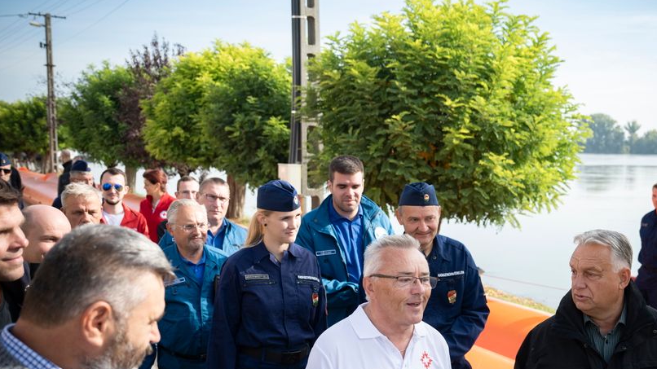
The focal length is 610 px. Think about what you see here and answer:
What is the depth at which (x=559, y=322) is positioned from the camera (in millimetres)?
2721

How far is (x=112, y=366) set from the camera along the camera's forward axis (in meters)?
1.56

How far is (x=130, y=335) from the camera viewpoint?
5.16ft

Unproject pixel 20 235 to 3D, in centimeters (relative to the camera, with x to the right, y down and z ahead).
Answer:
(-125, 20, 263)

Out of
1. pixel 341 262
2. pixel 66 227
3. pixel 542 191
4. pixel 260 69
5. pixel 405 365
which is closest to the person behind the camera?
pixel 405 365

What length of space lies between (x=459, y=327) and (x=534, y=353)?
3.42 ft

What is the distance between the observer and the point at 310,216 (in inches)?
182

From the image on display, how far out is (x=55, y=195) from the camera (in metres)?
17.9

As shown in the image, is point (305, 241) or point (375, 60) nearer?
point (305, 241)

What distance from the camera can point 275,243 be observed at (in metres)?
3.77

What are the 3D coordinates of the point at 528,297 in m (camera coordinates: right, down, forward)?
(4.52, 2.56, 13.39)

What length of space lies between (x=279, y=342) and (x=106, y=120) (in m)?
31.8

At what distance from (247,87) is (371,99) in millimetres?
8252

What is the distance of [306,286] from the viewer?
3792mm

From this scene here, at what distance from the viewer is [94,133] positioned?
33463 millimetres

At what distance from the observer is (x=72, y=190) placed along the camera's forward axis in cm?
495

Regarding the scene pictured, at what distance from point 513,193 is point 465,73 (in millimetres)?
2216

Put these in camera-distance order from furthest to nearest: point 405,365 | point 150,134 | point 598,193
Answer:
point 598,193 → point 150,134 → point 405,365

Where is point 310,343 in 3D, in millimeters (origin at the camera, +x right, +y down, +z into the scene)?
(-102, 974, 3774)

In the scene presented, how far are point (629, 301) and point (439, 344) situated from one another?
35.8 inches

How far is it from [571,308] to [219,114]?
16080mm

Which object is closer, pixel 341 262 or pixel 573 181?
pixel 341 262
